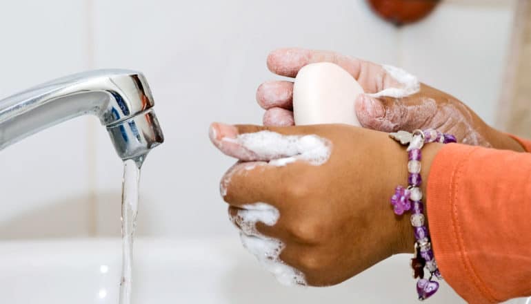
<question>What length does the beaded bracelet at (418, 206) have?
a) 0.10 m
b) 0.21 m
c) 0.07 m
d) 0.15 m</question>
<answer>c) 0.07 m</answer>
